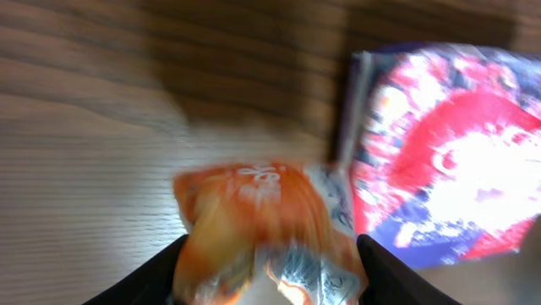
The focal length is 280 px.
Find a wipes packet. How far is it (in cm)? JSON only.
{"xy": [281, 240], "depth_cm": 8.5}
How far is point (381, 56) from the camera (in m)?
0.118
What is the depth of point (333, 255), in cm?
8.2
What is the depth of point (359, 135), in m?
0.129
